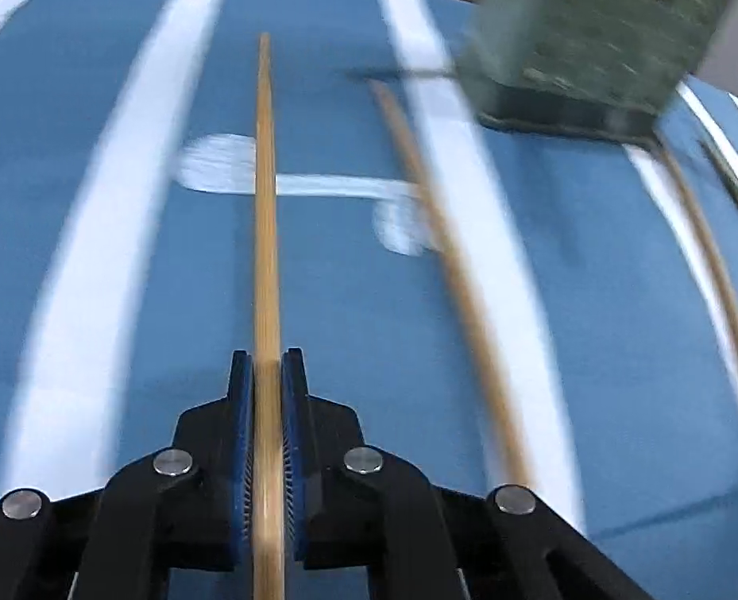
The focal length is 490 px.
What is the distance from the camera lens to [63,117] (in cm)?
16.8

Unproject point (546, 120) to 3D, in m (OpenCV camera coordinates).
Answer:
(0.094, -0.087, 0.228)

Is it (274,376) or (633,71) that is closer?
(274,376)

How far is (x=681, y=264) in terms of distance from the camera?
205 mm

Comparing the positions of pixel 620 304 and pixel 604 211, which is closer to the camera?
pixel 620 304

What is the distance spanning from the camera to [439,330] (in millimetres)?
155

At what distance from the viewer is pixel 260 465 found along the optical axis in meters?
0.112

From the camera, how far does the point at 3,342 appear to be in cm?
11.6

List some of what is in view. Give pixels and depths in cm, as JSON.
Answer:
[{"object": "bamboo chopstick", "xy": [266, 204], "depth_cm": 15.7}]

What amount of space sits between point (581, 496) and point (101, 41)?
0.291 metres

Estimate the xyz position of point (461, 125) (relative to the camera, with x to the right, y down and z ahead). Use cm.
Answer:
(4.6, -8.0, 21.9)

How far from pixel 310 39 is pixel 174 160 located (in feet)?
0.386

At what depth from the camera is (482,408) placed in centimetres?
14.4

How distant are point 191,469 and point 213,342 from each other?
0.216ft

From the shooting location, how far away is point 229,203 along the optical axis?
6.42 inches

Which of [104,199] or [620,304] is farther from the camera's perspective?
[620,304]

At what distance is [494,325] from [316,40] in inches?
6.93

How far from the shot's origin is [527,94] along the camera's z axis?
0.212 m
